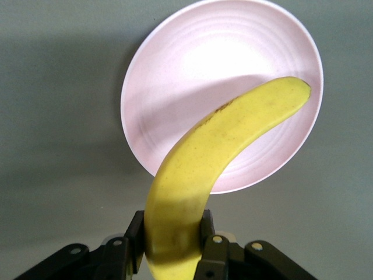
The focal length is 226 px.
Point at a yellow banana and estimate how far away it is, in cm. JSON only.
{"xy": [233, 140], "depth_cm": 14.1}
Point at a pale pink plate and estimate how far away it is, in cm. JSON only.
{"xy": [192, 70], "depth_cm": 21.0}
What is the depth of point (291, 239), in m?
0.362
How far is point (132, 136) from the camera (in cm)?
22.4
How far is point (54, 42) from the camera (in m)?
0.191
